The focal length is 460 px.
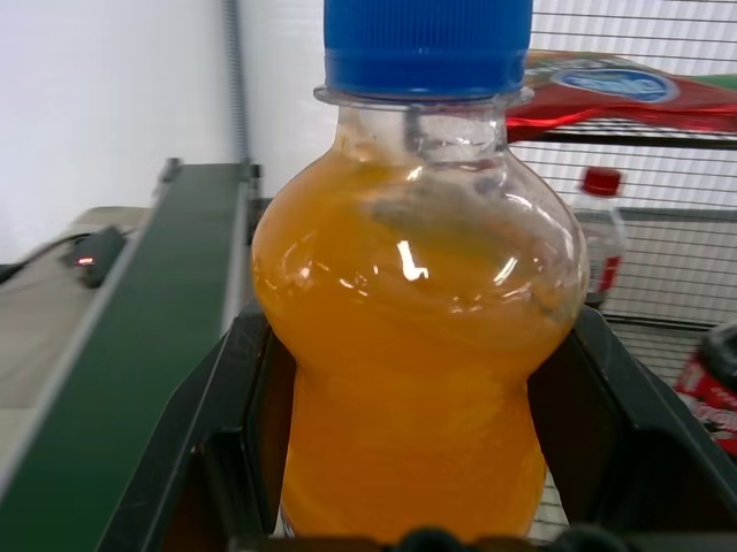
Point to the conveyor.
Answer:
(128, 346)

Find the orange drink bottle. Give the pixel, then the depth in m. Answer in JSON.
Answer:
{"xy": [415, 346], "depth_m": 0.067}

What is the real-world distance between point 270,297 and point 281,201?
16 mm

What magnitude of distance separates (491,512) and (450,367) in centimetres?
3.9

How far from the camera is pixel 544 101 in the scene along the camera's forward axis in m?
0.21

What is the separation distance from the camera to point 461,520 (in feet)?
0.29

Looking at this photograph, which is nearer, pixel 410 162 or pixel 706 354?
pixel 410 162

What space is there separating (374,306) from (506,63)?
3.8 cm

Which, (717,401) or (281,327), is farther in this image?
(717,401)

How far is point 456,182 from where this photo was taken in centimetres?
7.0

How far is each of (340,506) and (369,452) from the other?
0.63 inches

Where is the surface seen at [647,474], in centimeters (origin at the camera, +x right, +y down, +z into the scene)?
(3.8, 2.7, 6.1)

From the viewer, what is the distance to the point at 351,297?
6.5cm

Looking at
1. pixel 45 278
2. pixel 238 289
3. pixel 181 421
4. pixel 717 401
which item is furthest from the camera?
pixel 45 278

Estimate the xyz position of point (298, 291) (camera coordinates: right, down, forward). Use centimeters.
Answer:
(-1.0, 0.2, 6.7)

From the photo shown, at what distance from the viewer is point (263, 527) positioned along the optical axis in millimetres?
66

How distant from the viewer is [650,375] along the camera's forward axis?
0.07 metres

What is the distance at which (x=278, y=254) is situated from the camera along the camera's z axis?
2.74 inches

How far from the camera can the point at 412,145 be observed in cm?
6.7
